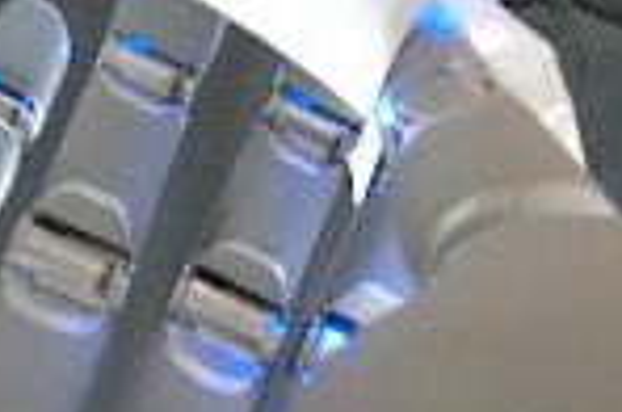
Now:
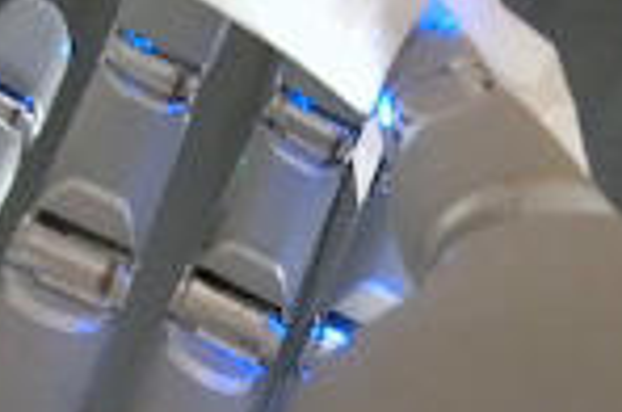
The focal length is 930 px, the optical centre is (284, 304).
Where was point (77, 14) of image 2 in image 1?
hidden
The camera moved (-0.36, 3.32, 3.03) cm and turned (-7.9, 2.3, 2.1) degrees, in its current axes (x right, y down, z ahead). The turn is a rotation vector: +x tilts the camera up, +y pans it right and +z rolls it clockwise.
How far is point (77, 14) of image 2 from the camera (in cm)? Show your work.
In image 1: hidden, so can't triangulate
Estimated depth ≈ 68.5 cm
